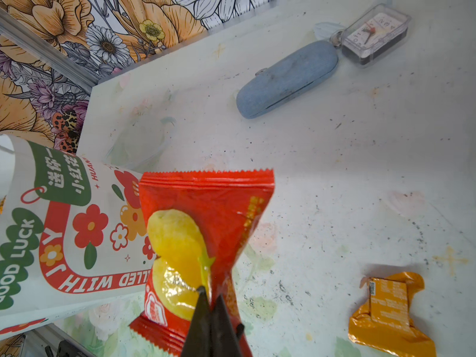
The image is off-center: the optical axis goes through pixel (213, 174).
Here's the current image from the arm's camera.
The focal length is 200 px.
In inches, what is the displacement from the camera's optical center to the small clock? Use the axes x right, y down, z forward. (8.8, -7.7, 10.7)
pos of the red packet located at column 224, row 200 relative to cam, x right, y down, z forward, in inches (0.3, 0.2, 3.7)
